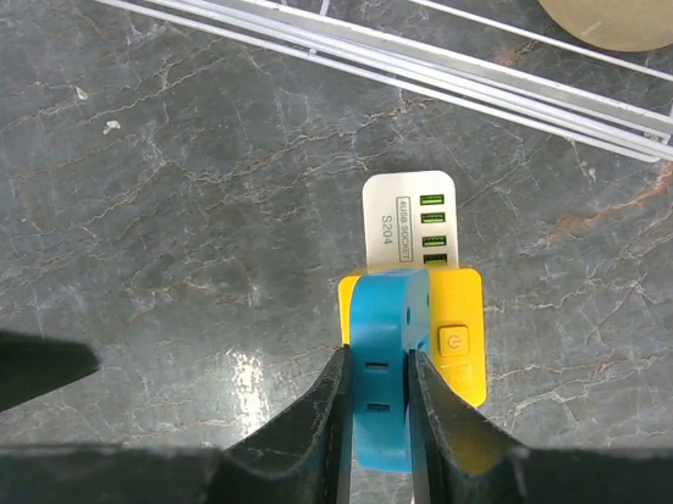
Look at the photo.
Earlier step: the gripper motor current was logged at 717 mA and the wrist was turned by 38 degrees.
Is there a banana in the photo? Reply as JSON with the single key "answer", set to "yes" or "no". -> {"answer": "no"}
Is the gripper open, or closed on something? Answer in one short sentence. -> The gripper is closed on a blue object.
left or right of the jaws: the yellow adapter at (454, 348)
Reply in plain English. -> My answer: right.
Advance the TCP 6 centimetres along its approach direction: would it remain short of the yellow adapter at (454, 348)? Return a boolean. -> false
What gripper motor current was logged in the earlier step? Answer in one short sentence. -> The gripper motor current was logged at 717 mA.
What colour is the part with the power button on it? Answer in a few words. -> Bright yellow
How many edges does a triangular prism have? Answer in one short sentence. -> A triangular prism has nine edges.
How far in front of the end effector tip, along its axis, is the blue plug at (386, 304) in centimetres? Reply in plain English. -> That'd be 1.2 centimetres.
